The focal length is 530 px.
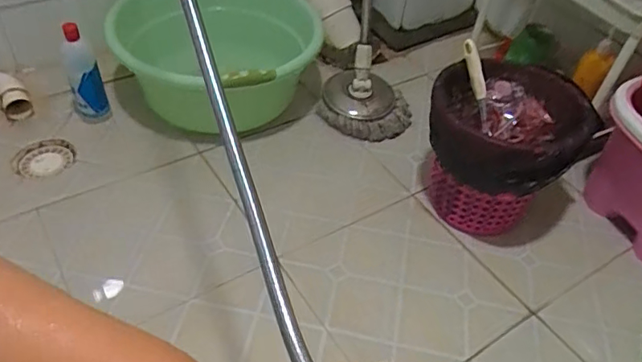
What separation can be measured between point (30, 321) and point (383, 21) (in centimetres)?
125.4

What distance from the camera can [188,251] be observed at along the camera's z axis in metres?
0.90

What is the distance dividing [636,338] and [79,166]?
38.36 inches

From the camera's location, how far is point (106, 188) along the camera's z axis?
3.034 ft

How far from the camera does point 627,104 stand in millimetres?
901

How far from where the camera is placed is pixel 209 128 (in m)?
0.99

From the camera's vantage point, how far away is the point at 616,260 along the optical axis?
912 millimetres

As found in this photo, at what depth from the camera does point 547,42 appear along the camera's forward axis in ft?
4.03

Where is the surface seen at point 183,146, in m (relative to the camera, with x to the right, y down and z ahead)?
(-0.260, -0.065, 1.008)

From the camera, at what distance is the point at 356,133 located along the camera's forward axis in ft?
3.56

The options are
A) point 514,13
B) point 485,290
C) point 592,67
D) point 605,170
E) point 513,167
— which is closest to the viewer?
point 513,167

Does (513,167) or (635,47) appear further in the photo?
(635,47)

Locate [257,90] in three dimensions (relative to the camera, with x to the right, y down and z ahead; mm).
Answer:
(-111, -158, 928)

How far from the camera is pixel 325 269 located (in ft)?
2.79

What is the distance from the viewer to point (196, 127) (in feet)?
3.27

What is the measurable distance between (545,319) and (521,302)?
43mm

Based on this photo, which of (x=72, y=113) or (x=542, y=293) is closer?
(x=542, y=293)

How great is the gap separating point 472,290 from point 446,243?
0.318ft

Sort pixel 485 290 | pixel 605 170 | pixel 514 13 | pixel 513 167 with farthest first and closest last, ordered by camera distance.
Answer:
pixel 514 13 → pixel 605 170 → pixel 485 290 → pixel 513 167

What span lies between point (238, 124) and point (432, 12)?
0.69m

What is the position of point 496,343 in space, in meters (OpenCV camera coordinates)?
(0.260, 0.240, 0.783)

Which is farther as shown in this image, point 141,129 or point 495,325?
point 141,129

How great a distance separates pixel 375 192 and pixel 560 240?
338 mm
